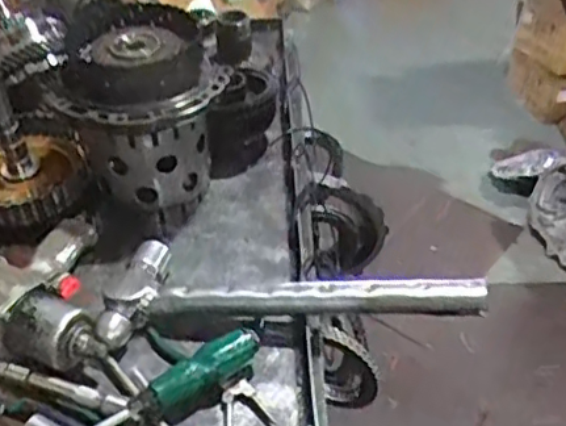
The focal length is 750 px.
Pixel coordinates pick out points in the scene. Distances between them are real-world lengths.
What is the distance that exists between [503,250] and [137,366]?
60.40 inches

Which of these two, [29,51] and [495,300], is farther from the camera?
[495,300]

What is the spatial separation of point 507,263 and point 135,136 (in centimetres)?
141.3

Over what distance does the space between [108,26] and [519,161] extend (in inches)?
63.37

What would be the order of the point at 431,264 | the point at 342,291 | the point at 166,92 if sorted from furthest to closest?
the point at 431,264 > the point at 166,92 > the point at 342,291

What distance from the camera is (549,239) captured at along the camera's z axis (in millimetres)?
1999

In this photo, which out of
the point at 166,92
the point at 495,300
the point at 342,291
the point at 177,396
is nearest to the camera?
the point at 177,396

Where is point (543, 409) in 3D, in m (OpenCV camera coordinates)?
(0.568, 0.429, 1.658)

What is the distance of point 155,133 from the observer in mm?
834

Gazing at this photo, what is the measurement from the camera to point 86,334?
28.24 inches

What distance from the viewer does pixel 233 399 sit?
69.7 cm

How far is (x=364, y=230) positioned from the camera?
1.149 m

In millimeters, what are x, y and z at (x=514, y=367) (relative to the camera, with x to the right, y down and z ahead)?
(530, 354, 1738)

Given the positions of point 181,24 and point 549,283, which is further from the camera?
point 549,283

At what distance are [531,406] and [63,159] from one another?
118.9cm

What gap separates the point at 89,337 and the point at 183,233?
8.79 inches

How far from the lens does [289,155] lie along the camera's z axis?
39.53 inches

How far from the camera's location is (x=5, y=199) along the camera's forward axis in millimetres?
926

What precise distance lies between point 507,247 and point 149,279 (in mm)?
1483

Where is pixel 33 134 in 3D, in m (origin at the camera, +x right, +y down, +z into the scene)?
(-0.331, -0.104, 0.991)

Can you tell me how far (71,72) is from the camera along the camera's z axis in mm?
828

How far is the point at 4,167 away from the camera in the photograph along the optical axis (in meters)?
0.940

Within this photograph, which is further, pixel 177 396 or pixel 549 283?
pixel 549 283
